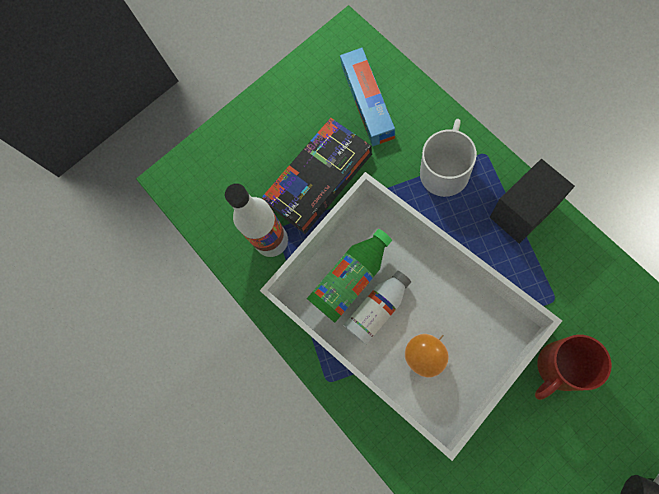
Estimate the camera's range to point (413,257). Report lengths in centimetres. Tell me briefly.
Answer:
Somewhere near 92.5 centimeters.
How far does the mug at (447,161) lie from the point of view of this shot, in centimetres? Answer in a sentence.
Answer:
I'd estimate 96.0 centimeters.
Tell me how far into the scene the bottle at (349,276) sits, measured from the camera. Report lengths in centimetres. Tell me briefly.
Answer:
84.6 centimeters from the camera.
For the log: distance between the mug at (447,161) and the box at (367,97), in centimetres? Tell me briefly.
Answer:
~18.3 centimeters
